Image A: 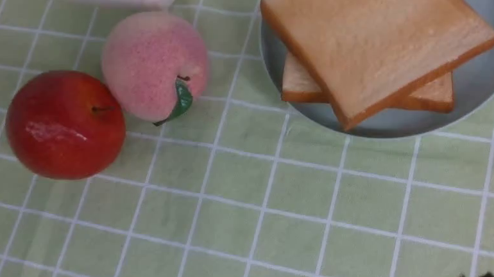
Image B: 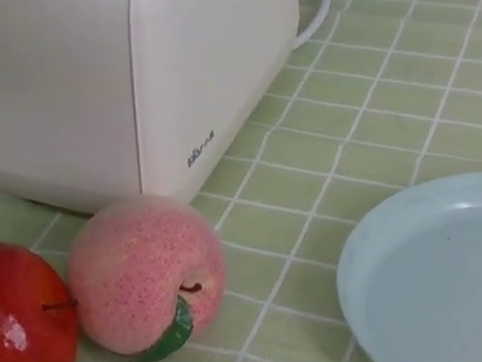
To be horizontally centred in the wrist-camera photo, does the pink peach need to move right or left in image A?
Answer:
right
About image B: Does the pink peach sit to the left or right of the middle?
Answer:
left
